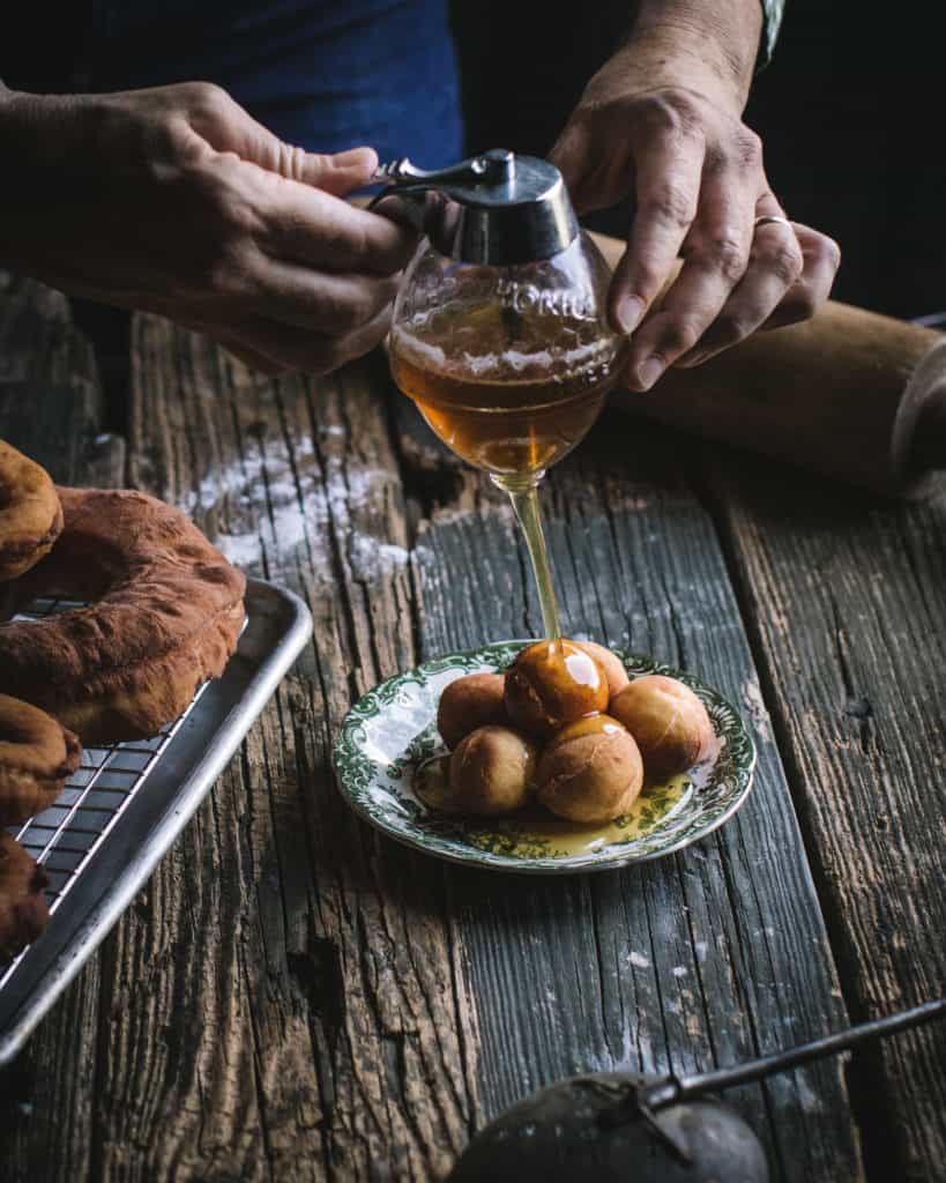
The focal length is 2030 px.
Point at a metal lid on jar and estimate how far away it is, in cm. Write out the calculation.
Pixel: (486, 207)
Endpoints: (375, 179), (576, 222)
Span in the image = √((576 − 375)² + (222 − 179)²) = 206 px
Actual span ≈ 7.5 cm
Distance from the camera = focal length × actual span ÷ span in the image = 2030 × 7.5 ÷ 206 = 73.9 cm
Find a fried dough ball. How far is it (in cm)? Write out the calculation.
Pixel: (590, 772)
Endpoints: (551, 809), (630, 734)
Span in the image = √((630 − 551)² + (809 − 734)²) = 109 px
Actual span ≈ 4.2 cm
Distance from the camera = focal length × actual span ÷ span in the image = 2030 × 4.2 ÷ 109 = 78.2 cm
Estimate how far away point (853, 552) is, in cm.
103.0
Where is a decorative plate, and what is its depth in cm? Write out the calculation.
Pixel: (529, 833)
Endpoints: (334, 758), (742, 801)
Span in the image = √((742 − 334)² + (801 − 758)²) = 410 px
Actual span ≈ 16.6 cm
Distance from the camera = focal length × actual span ÷ span in the image = 2030 × 16.6 ÷ 410 = 82.2 cm
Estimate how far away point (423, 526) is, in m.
1.07
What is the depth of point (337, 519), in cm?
107.5
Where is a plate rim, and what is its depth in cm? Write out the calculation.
Pixel: (530, 864)
Endpoints: (335, 768), (753, 782)
Span in the image = √((753 − 335)² + (782 − 768)²) = 418 px
Actual span ≈ 16.2 cm
Distance from the camera = focal length × actual span ÷ span in the image = 2030 × 16.2 ÷ 418 = 78.7 cm
